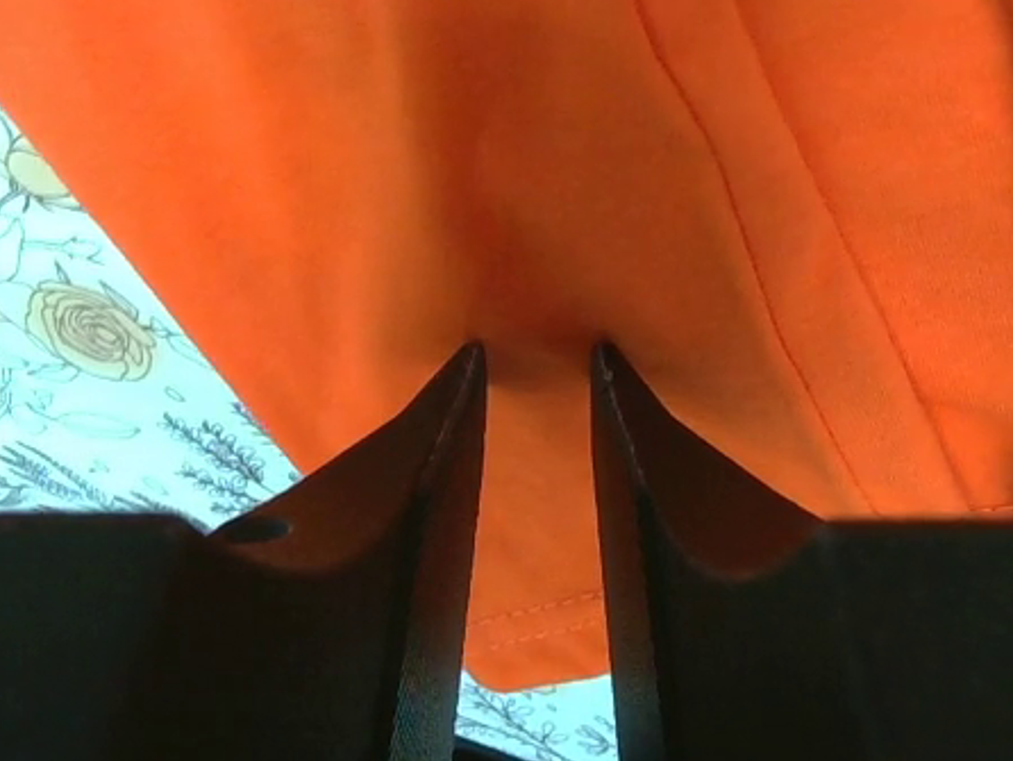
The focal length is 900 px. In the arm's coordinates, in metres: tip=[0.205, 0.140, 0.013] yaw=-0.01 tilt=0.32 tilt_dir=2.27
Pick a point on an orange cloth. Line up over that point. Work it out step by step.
Orange cloth: pixel (802, 46)
Going straight down, the gripper lands at: (535, 363)
Gap right in the image ~ 0.034 m
Gap up in the image ~ 0.058 m
Image right, in the arm's axes = (cos(yaw), sin(yaw)) = (cos(-0.01), sin(-0.01)) = (1.000, -0.010)
Image up, in the arm's axes = (-sin(yaw), cos(yaw)) = (0.010, 1.000)
Move = gap right * image right + gap up * image up = 0.034 * (1.000, -0.010) + 0.058 * (0.010, 1.000) = (0.035, 0.058) m
Goal = tip + move = (0.205, 0.140) + (0.035, 0.058) = (0.240, 0.198) m
Length of the move = sqrt(0.035**2 + 0.058**2) = 0.068 m
Already lined up (within 0.02 m)? 0.068 >= 0.02, so no
